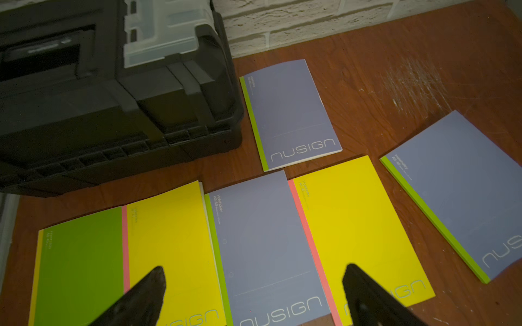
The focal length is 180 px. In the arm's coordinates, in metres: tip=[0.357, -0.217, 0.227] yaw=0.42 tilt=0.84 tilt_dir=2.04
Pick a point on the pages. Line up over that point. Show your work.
Pages: pixel (463, 180)
Spot straight below the gripper: (266, 249)
Offset right in the image ≈ 0.331 m
Offset up in the image ≈ 0.098 m
Image right, in the arm's axes = (cos(yaw), sin(yaw)) = (cos(0.42), sin(0.42)) = (0.913, 0.408)
Image up, in the arm's axes = (-sin(yaw), cos(yaw)) = (-0.408, 0.913)
Move = offset right * image right + offset up * image up = 0.331 * (0.913, 0.408) + 0.098 * (-0.408, 0.913) = (0.262, 0.225) m
New position = tip + move = (0.357, -0.217) + (0.262, 0.225) = (0.619, 0.008) m
Length of the move = sqrt(0.262^2 + 0.225^2) = 0.345 m
Lined up to begin with (within 0.02 m)? 0.345 >= 0.02, so no
